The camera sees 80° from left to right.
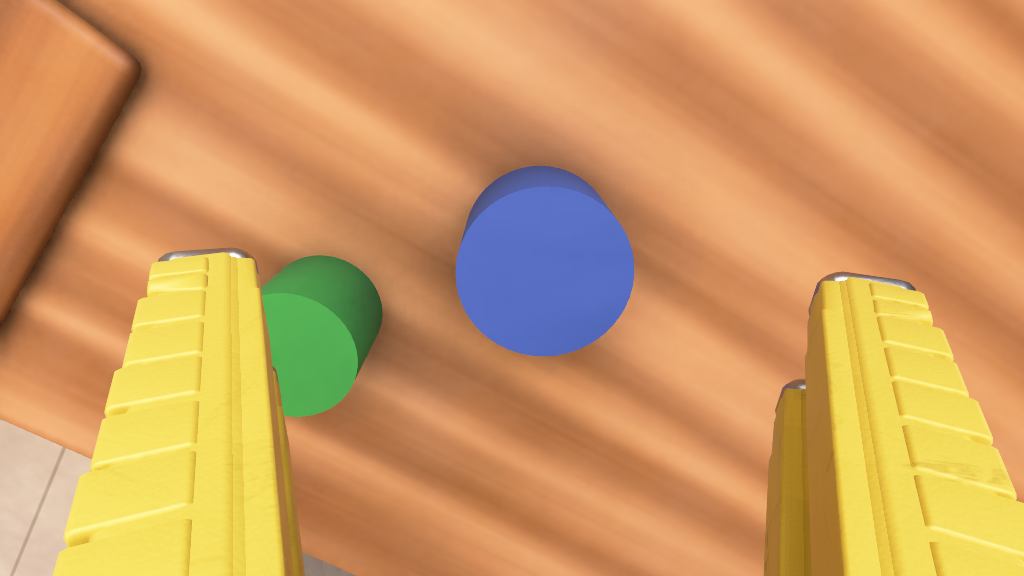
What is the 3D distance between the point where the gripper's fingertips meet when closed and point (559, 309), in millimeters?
64

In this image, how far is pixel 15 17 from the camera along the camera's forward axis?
20.7 centimetres

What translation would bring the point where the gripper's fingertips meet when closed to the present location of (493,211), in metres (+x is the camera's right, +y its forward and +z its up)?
(-0.011, 0.051, 0.037)

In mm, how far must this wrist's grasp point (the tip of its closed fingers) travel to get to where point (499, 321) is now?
65

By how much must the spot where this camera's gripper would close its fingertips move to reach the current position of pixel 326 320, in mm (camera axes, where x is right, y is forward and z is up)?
(-69, 63, 1)

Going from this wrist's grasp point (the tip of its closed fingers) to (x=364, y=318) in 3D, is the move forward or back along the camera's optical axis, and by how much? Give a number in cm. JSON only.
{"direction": "forward", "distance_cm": 8.3}

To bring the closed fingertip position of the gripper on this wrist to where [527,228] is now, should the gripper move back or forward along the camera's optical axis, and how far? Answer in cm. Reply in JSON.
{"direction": "forward", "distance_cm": 5.3}

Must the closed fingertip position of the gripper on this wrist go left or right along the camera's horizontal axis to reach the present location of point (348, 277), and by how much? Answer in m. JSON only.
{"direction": "left", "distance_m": 0.069}

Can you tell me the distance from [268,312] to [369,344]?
0.041 metres

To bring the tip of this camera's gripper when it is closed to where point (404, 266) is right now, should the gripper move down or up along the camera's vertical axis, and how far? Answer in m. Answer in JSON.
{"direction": "up", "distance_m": 0.021}

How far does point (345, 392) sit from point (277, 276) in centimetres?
5.2

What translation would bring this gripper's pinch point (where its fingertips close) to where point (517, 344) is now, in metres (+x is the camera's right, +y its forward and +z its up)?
(-0.003, 0.067, -0.008)

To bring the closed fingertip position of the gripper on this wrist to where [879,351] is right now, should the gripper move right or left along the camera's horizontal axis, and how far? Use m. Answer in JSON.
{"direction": "right", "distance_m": 0.059}

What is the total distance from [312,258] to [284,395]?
57 millimetres

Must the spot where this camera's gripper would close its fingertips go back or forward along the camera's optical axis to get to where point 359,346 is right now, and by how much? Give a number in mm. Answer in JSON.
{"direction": "forward", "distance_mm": 71}

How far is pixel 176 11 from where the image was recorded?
218 millimetres

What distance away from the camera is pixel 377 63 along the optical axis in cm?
22.4

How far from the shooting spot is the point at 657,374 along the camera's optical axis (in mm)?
268

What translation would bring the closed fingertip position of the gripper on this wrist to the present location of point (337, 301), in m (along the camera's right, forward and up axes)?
(-0.067, 0.071, 0.007)

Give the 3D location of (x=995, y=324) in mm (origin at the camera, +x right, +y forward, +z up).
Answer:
(207, 261, -16)
